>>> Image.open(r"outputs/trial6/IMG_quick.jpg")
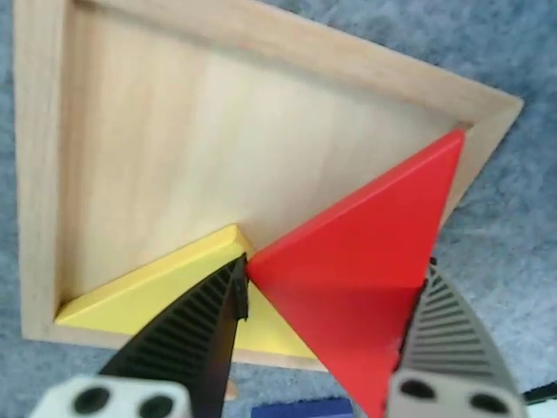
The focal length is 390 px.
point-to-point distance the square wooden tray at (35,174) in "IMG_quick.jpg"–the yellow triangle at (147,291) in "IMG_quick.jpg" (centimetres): 4.7
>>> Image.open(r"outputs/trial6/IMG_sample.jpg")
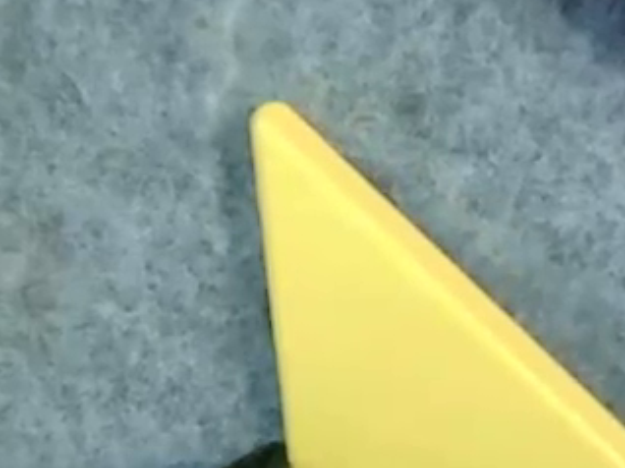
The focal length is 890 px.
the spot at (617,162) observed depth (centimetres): 10.3
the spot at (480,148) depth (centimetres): 10.3
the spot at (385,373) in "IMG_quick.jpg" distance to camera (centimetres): 12.7
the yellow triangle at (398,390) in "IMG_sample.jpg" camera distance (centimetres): 10.5
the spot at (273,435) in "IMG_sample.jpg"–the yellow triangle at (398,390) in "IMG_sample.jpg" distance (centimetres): 2.1
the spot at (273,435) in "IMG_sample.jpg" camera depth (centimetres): 11.7
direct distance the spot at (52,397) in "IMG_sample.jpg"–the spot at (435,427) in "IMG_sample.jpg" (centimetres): 5.0
